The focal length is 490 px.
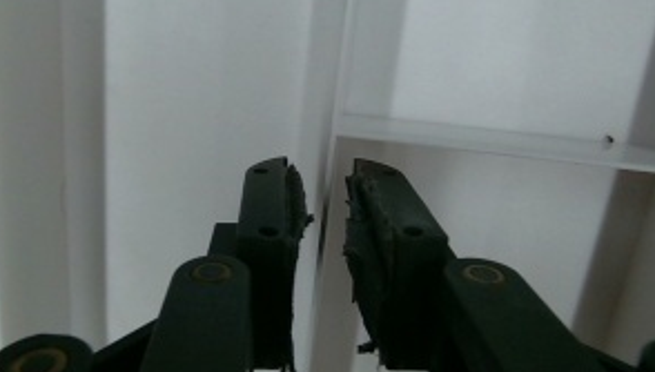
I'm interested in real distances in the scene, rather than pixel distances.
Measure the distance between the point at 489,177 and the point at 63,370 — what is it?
0.112 m

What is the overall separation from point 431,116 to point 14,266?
0.119m

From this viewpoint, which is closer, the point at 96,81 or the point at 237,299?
the point at 237,299

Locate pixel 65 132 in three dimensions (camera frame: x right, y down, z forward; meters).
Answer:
(-0.077, -0.016, 0.134)

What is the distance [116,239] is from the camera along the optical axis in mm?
152

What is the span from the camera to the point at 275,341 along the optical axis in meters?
0.078

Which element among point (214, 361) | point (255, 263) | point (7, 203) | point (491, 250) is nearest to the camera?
point (214, 361)

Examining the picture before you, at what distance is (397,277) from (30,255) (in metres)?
0.108

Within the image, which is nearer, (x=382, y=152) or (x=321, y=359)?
(x=382, y=152)

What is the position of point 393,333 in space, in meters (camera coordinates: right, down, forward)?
(0.010, 0.023, 0.078)

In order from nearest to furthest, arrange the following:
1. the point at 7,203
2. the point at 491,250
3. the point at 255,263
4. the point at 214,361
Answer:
the point at 214,361
the point at 255,263
the point at 7,203
the point at 491,250

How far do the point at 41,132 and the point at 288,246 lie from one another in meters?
0.091

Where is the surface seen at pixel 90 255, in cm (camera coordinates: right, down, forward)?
(-7.7, 2.2, 15.0)

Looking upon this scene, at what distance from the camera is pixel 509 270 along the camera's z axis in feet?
0.245

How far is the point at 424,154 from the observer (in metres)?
0.134

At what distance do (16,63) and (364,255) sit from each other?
0.098 meters

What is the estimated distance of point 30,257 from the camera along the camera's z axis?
0.421 feet

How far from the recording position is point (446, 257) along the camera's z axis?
77mm

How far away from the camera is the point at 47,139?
12.8cm

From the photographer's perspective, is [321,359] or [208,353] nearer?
[208,353]

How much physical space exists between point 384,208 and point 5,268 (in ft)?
0.337

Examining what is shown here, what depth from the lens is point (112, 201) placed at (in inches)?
5.85

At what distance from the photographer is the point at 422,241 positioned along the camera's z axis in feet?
0.248
